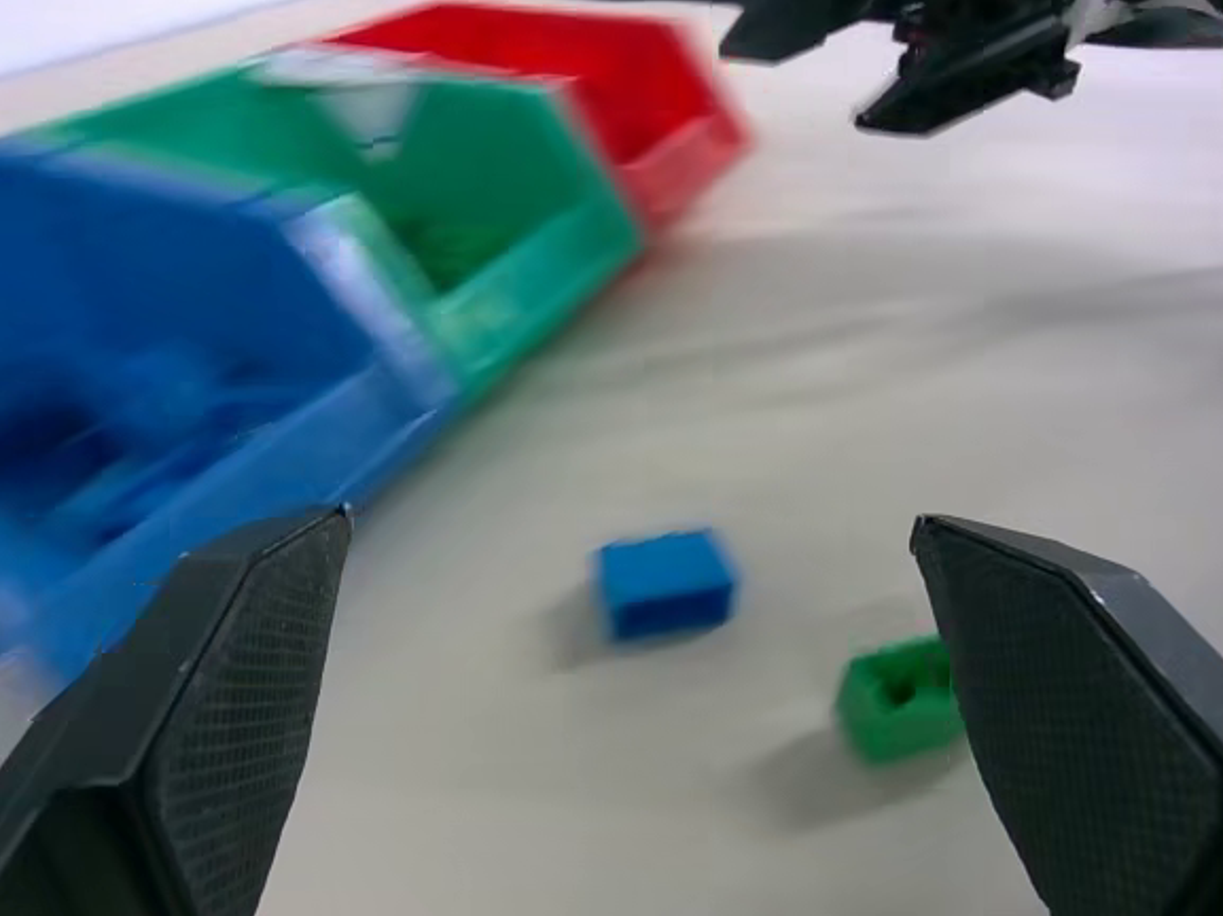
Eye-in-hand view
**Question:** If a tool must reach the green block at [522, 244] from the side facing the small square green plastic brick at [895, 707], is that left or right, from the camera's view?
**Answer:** right

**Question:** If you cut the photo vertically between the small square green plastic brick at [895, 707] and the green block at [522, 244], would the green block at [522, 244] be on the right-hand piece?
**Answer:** no

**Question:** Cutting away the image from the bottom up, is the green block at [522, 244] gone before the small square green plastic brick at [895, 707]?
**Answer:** no

